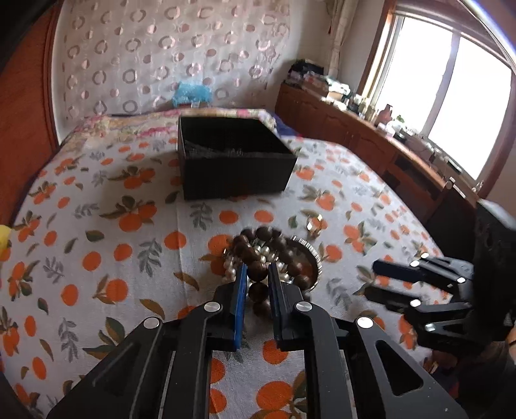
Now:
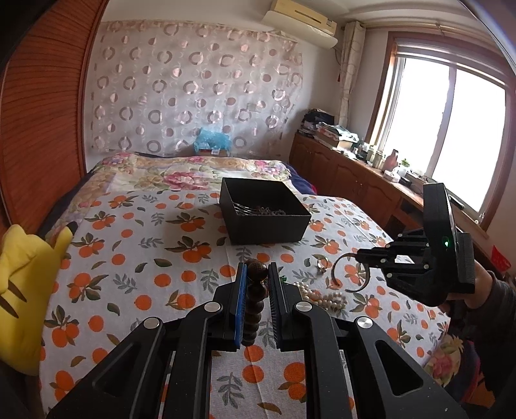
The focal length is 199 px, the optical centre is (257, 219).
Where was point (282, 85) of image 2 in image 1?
[267, 35]
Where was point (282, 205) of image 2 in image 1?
[259, 147]
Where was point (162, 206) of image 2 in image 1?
[107, 162]
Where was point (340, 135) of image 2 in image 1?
[330, 86]
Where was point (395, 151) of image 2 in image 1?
[389, 106]
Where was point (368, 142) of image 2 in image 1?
[360, 94]
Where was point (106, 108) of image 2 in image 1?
[78, 76]
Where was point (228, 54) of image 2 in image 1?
[207, 7]
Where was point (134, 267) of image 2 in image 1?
[64, 246]
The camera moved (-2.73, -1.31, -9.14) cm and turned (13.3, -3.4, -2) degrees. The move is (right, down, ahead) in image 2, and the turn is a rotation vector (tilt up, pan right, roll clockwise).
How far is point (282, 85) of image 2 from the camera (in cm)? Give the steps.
In image 1: (267, 35)
Lens distortion: too large to triangulate
Depth by eye ≈ 182.9 cm
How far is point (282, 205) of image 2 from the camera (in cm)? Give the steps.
In image 1: (259, 147)
Lens distortion: small
Corrected for the turn = (259, 147) rotated by (-13.3, 3.4, 2) degrees = (272, 196)
Disparity in x = 272 − 282 = -10 px
Pixels from centre = 272 − 257 = 15 px
Depth = (focal length × move right − pixels from centre × move ahead) ÷ disparity = (199 × (-2.73) − 15 × (-9.14)) ÷ (-10) = (-543.27 − (-137.1)) ÷ (-10) = -406.17 ÷ (-10) = 40.6 cm
